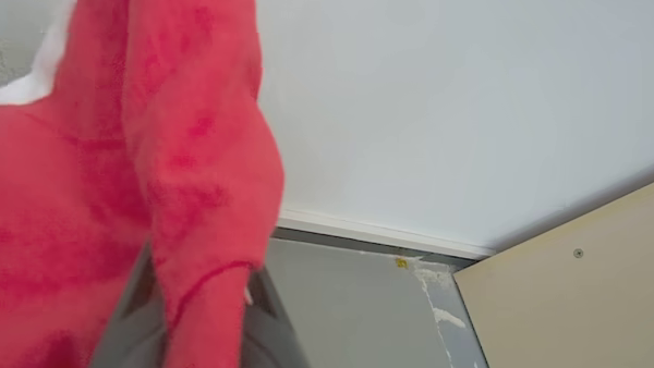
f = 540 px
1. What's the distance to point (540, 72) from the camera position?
about 21.0 inches
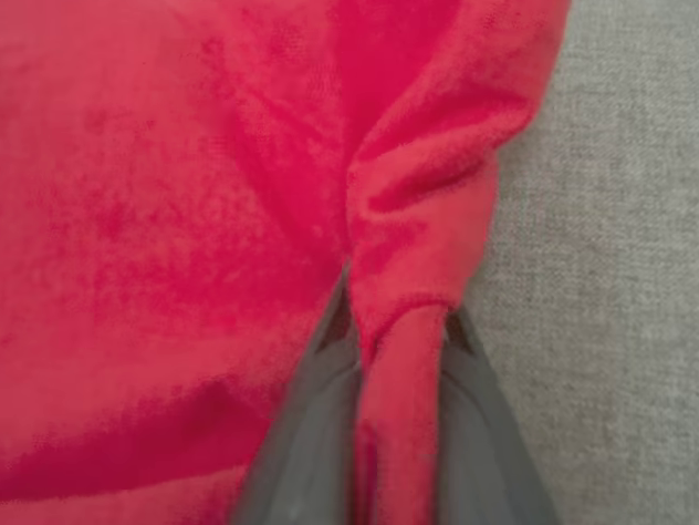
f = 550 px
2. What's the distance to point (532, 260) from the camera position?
about 4.1 inches
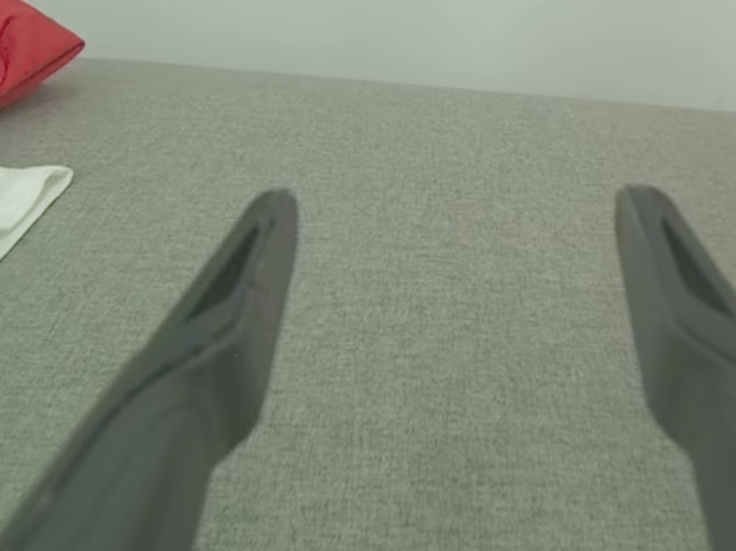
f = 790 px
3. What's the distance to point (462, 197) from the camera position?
about 12.9 inches
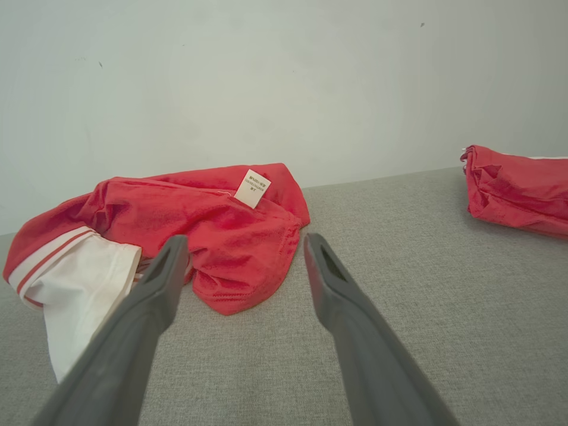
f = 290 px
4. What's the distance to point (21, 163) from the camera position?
about 23.8 inches
